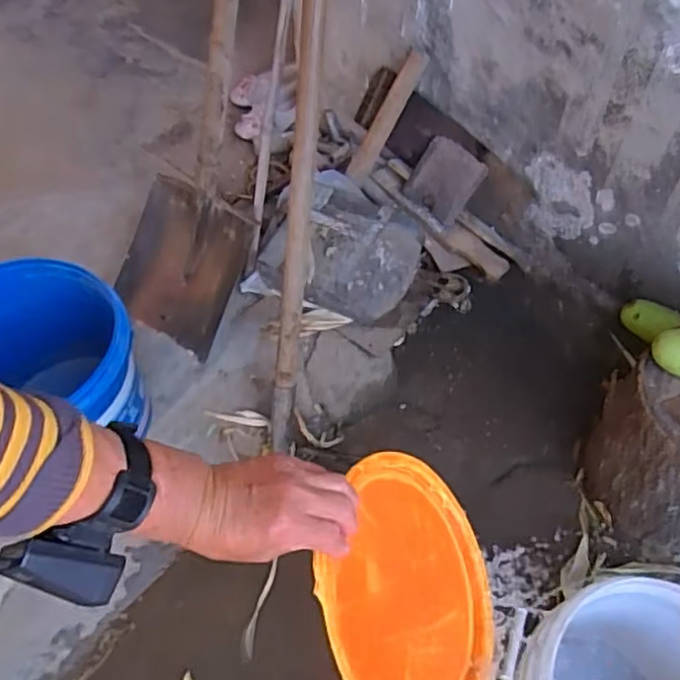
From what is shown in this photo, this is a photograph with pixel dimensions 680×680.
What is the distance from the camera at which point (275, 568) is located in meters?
1.045

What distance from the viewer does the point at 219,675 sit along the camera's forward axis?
0.999m

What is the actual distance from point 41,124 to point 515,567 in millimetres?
1393

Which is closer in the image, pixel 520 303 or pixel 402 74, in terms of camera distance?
pixel 402 74

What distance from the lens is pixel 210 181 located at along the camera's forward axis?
3.477 ft

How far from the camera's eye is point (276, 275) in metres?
1.164

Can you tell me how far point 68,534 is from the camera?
45.2cm

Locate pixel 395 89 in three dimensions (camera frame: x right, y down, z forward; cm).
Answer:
(10.2, -45.7, 112.8)

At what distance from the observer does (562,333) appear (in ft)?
4.186

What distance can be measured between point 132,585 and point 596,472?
0.747 m

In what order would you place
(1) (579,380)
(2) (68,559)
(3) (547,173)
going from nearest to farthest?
(2) (68,559)
(3) (547,173)
(1) (579,380)

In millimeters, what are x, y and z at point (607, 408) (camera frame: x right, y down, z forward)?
(434, 110, 1019)

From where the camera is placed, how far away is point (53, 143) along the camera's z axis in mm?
1482

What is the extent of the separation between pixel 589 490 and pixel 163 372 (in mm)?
752

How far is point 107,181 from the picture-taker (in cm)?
137.0

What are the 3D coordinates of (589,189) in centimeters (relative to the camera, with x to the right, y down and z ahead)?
(44.1, -26.6, 107.5)

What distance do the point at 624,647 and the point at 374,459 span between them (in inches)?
22.81

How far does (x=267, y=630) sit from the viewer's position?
101.8 cm

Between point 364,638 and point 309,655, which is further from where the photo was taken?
point 309,655

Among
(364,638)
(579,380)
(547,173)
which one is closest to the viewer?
(364,638)

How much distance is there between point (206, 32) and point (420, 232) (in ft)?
3.023

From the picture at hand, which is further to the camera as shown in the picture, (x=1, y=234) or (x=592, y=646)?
(x=1, y=234)

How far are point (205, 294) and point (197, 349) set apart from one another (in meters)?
0.098
